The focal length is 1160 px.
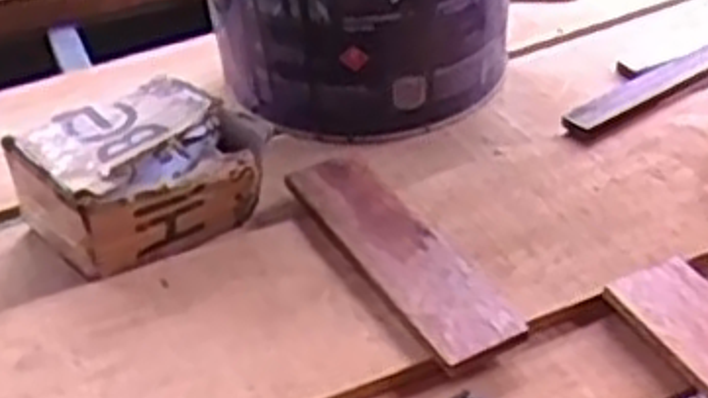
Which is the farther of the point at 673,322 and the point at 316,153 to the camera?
the point at 316,153

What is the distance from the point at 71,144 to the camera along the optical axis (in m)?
0.866

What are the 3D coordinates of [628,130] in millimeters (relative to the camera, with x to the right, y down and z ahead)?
(228, -57, 950)

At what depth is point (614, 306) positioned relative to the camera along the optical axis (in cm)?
79.9

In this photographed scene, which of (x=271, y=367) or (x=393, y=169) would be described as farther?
(x=393, y=169)

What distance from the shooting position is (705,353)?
2.433 ft

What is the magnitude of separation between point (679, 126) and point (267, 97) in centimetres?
34.8

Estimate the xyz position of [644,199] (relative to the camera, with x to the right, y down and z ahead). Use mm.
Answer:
(224, 0, 885)

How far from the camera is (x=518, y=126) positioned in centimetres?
99.2

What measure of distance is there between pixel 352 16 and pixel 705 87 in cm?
31.4

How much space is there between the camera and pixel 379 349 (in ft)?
2.585

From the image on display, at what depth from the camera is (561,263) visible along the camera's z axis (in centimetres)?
83.8

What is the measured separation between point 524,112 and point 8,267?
438 millimetres

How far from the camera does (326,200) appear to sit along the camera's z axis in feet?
2.935

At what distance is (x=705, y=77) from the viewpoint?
98.8 centimetres

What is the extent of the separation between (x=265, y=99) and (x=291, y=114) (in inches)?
0.99

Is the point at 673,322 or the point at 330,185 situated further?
the point at 330,185

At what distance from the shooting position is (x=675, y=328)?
758 millimetres

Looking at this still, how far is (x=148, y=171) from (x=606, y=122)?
375 millimetres

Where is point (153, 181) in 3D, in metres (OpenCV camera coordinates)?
(-0.141, -0.012, 0.842)

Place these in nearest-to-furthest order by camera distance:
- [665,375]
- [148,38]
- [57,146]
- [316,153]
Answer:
[665,375], [57,146], [316,153], [148,38]

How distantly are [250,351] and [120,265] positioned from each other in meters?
0.129

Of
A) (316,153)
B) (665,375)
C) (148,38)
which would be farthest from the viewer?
(148,38)
